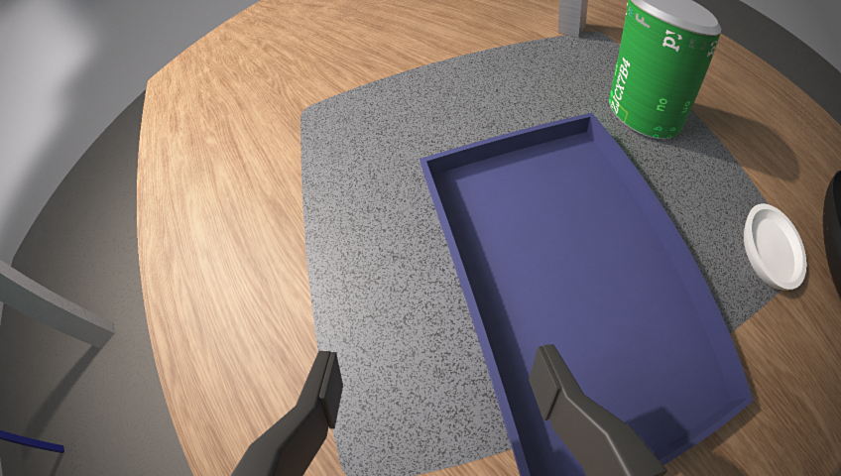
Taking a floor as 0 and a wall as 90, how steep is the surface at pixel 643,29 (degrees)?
90 deg

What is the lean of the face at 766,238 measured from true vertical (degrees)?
90 deg

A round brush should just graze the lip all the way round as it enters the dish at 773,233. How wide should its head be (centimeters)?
6.2 cm

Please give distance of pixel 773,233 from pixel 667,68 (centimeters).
15.6 cm

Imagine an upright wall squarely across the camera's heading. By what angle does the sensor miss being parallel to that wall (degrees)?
59 deg

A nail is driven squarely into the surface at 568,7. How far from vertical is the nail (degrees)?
90 deg

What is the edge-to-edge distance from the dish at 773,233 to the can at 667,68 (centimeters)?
8.9 cm

